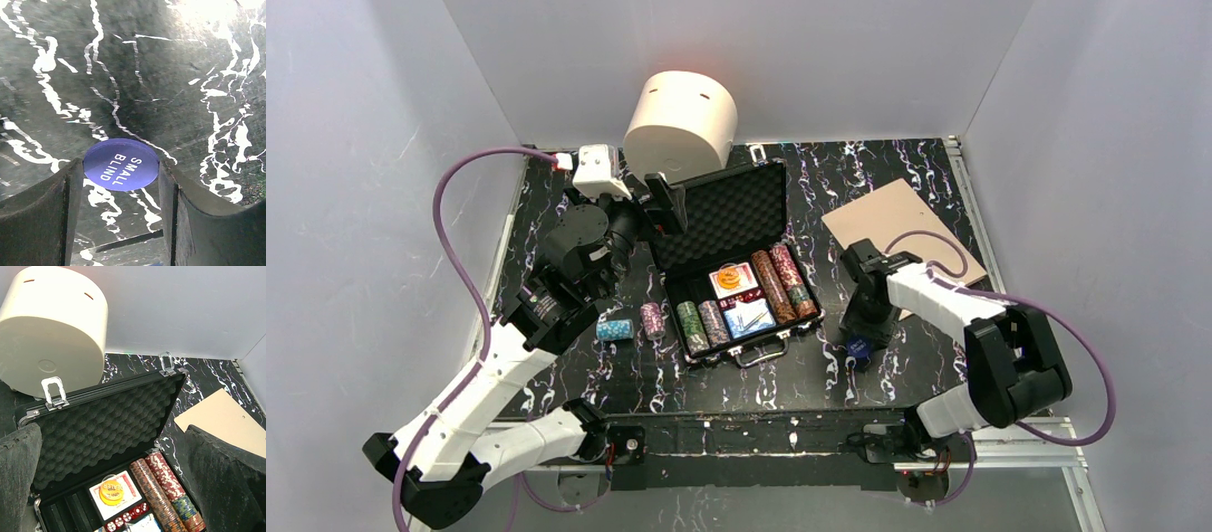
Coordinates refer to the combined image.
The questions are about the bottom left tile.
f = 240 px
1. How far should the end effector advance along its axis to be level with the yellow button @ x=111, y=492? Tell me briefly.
Approximately 8.1 cm.
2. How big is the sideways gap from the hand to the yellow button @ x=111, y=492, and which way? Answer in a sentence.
It's 0.6 cm to the left.
